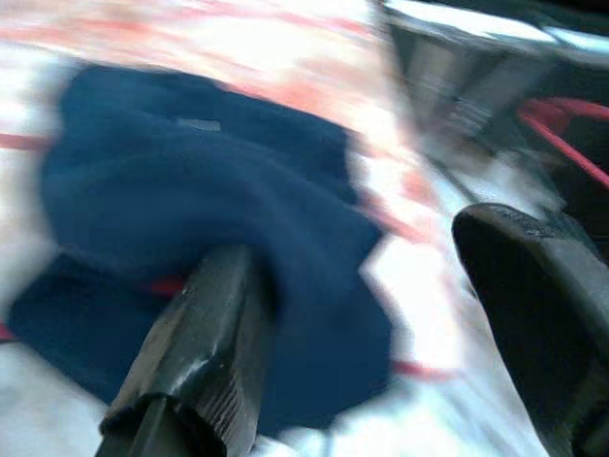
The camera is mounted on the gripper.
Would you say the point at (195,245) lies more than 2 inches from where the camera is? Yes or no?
yes
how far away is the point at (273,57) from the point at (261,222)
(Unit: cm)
About 38.1 centimetres apart.
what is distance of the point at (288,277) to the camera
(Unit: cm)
It's about 8.1 centimetres away.
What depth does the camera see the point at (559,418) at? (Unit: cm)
That's 6.4 centimetres.
